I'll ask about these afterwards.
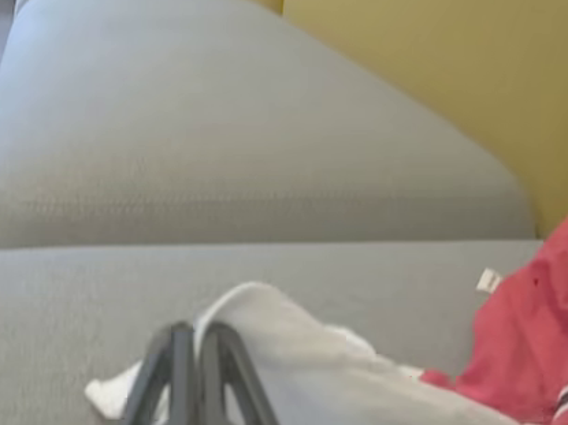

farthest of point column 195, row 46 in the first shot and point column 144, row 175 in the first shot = point column 195, row 46 in the first shot
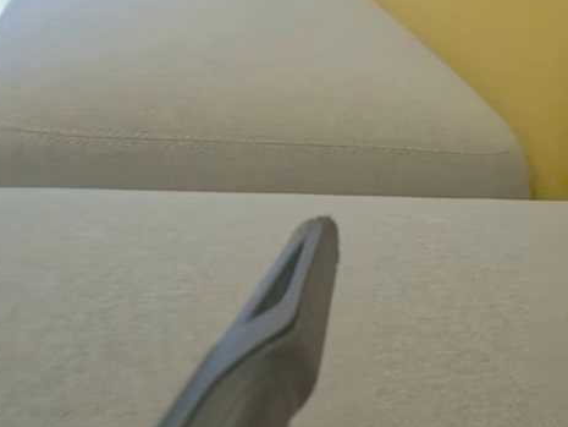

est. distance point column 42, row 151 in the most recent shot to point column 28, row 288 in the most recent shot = 25 centimeters
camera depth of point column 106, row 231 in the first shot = 56 centimeters
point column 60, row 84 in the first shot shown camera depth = 78 centimeters
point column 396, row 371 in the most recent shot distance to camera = 26 centimeters
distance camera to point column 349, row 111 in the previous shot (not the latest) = 79 centimeters
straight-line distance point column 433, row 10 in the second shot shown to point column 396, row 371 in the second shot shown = 83 centimeters
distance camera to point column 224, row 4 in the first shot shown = 141 centimeters
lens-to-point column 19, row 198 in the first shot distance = 56 centimeters
